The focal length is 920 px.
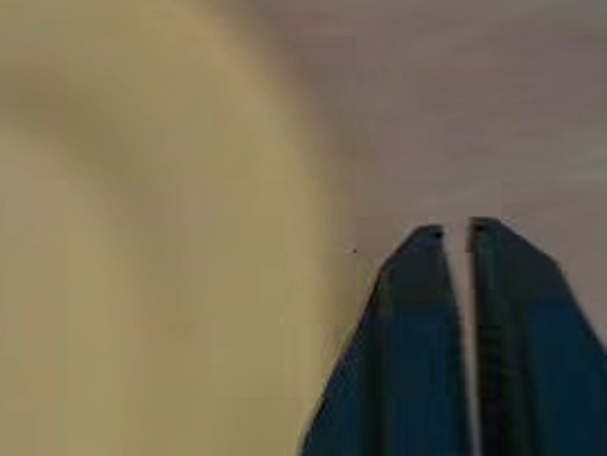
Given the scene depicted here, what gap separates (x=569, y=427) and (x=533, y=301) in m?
0.014

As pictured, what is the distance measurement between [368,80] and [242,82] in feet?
0.110

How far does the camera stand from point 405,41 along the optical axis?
0.568 ft

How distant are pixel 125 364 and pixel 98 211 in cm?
2.9

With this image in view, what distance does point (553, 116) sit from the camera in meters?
0.153

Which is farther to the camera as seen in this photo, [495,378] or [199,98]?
[199,98]

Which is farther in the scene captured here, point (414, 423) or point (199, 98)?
point (199, 98)

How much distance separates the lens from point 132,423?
13.4 cm

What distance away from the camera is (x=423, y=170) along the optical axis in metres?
0.157

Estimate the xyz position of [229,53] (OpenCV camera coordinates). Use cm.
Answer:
(-1.2, -2.9, 15.1)

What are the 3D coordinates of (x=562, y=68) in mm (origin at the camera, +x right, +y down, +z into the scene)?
(45, -28, 157)

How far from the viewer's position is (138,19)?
165 mm

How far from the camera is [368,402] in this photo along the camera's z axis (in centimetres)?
7.8

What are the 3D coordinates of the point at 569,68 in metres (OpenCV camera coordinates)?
(0.046, -0.028, 0.157)

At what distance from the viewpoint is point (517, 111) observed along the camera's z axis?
15.6 cm

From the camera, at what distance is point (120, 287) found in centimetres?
14.8

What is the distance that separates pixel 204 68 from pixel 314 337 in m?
0.055

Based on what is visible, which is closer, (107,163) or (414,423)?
(414,423)

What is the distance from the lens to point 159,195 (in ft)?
0.484

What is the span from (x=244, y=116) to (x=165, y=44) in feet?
0.085

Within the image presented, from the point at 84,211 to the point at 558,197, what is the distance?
0.078 metres
